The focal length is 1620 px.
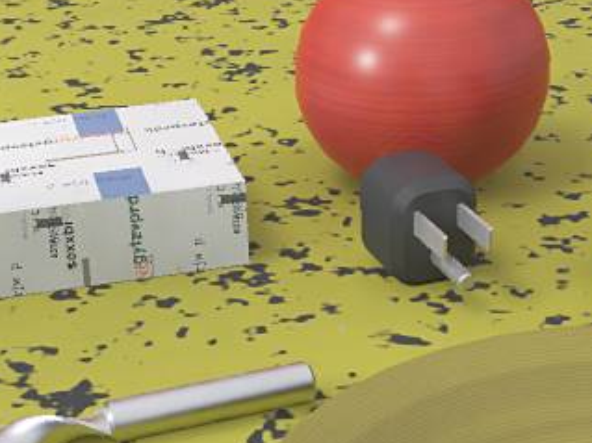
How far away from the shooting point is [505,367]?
369 millimetres

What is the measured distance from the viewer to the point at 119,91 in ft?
1.98

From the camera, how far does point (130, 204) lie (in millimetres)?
446

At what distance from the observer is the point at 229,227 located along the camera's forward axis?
17.98 inches

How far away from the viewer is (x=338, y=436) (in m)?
0.34

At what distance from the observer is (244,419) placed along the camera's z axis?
38.7 cm
